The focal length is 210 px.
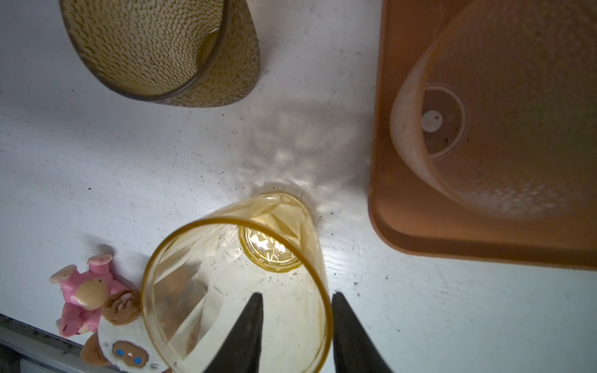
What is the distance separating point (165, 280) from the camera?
0.326 feet

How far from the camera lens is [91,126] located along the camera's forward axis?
0.593ft

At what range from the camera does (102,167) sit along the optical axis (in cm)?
18.6

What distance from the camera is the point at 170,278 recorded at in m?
0.102

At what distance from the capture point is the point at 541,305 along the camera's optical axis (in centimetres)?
15.9

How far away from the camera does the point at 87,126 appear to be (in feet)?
0.594

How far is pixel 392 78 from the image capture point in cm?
14.1

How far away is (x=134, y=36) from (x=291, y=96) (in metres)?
0.095

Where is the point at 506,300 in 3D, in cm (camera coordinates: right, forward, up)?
(16.2, 16.2, -8.5)

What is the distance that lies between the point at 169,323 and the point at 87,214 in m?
0.170

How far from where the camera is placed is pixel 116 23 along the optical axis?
10.4 cm

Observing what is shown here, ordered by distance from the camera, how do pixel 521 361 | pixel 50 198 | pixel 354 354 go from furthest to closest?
pixel 50 198 > pixel 521 361 > pixel 354 354

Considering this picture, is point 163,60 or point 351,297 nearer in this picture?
point 163,60

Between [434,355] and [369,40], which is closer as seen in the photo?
[369,40]

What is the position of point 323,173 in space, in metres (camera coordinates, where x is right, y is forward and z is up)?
(0.020, 0.163, 0.007)

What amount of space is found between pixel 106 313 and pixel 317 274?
190 mm

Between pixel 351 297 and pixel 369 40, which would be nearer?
pixel 369 40

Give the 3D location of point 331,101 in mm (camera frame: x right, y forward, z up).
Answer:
(25, 153, 56)

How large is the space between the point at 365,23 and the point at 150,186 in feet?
0.682

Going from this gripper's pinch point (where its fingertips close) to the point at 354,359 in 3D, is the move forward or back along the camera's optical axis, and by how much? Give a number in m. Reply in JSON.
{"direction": "back", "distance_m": 0.033}

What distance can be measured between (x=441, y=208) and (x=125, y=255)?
27.9 centimetres

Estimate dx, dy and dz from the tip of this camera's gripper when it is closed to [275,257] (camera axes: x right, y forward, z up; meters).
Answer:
(-0.018, 0.081, -0.007)

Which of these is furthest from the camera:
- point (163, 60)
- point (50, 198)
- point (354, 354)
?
point (50, 198)

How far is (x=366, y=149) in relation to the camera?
6.14 inches

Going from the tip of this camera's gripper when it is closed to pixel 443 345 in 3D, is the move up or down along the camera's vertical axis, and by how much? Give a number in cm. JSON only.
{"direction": "down", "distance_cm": 7.7}

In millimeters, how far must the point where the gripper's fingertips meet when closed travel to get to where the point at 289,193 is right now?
86

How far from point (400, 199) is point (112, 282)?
267 millimetres
